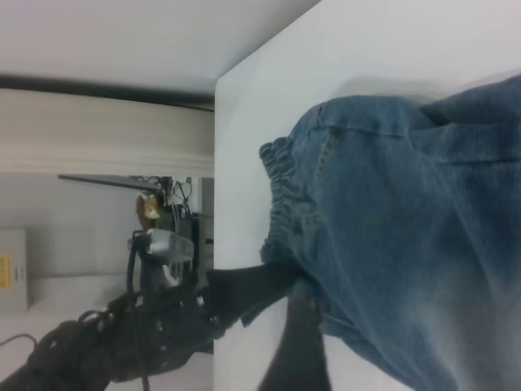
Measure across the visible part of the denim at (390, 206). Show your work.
True span ≈ 20.6 cm
Opposite edges: (390, 97), (390, 374)
Span in the image = 374 − 97 = 277 px
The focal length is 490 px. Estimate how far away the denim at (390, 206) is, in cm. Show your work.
Distance = focal length × true span ÷ span in the image = 490 × 20.6 ÷ 277 = 36.4 cm
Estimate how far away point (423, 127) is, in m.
0.317
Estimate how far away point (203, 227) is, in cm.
176.5
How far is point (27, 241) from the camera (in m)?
3.592
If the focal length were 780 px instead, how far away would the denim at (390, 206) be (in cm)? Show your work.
Distance = focal length × true span ÷ span in the image = 780 × 20.6 ÷ 277 = 58.0 cm
